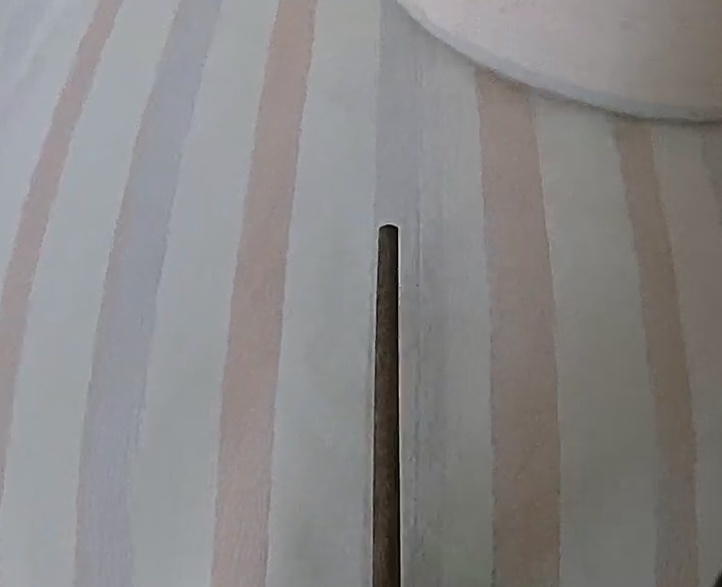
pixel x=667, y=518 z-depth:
12.3 cm
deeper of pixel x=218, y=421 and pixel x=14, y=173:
Pixel x=14, y=173
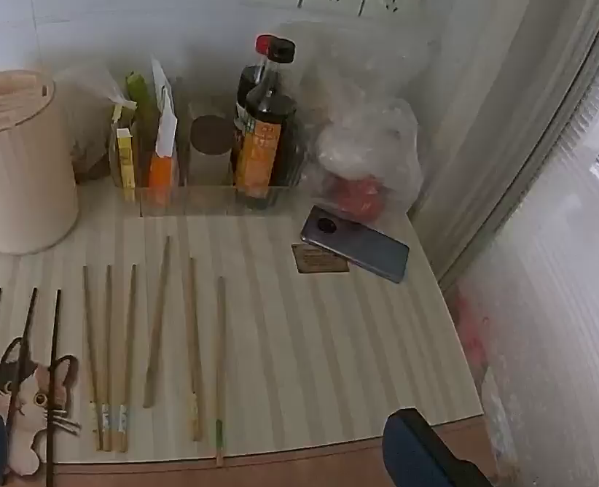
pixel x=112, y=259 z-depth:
51.1 cm
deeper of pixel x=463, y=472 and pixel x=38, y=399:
Pixel x=38, y=399
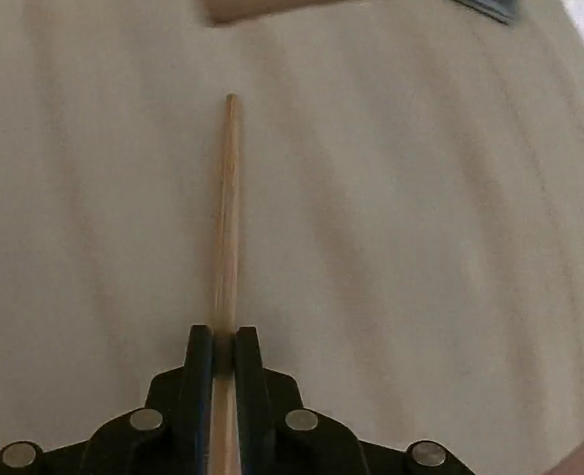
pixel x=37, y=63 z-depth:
13.0 cm
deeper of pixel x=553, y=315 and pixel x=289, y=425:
Pixel x=553, y=315
